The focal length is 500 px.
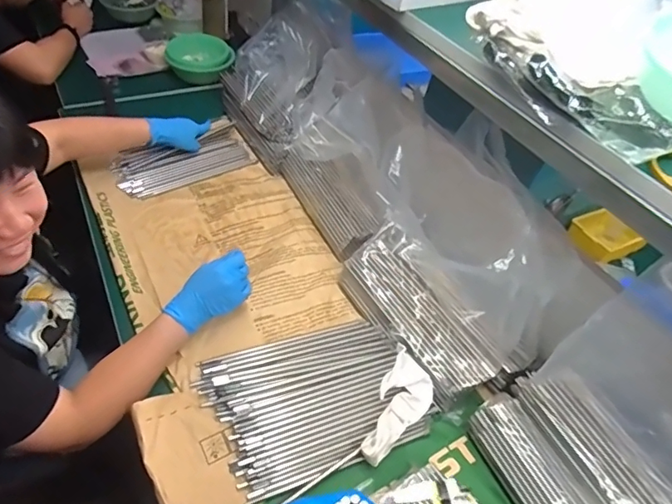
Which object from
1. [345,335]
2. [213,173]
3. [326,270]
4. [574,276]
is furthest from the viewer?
[213,173]

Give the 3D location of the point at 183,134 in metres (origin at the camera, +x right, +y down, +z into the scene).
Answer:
(-0.341, -0.262, 1.089)

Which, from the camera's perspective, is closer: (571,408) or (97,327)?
(571,408)

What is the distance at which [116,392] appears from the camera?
0.68 m

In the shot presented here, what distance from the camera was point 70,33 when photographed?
1.33 meters

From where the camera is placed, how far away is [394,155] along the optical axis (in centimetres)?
79.7

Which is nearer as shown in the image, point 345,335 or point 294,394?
point 294,394

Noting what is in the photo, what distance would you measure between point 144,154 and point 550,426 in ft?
2.90

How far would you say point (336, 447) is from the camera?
699mm

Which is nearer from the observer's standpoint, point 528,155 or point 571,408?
point 571,408

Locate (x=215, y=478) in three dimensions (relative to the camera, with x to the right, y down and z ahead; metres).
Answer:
(-0.162, 0.302, 0.659)

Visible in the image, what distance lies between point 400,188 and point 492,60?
0.923 ft

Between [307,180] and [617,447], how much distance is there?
670 mm

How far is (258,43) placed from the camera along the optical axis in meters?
1.20

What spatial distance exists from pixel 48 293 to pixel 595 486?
0.84 metres

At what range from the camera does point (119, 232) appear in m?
0.91

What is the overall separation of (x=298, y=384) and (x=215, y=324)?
0.18m

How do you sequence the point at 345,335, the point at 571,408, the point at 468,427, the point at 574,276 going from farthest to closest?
the point at 345,335
the point at 468,427
the point at 571,408
the point at 574,276

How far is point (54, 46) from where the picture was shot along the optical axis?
4.087 ft

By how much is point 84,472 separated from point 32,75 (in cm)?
99.6

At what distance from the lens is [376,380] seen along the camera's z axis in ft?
2.44

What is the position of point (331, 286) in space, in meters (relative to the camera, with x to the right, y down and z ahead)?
(-0.012, 0.062, 0.916)

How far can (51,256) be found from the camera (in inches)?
34.47
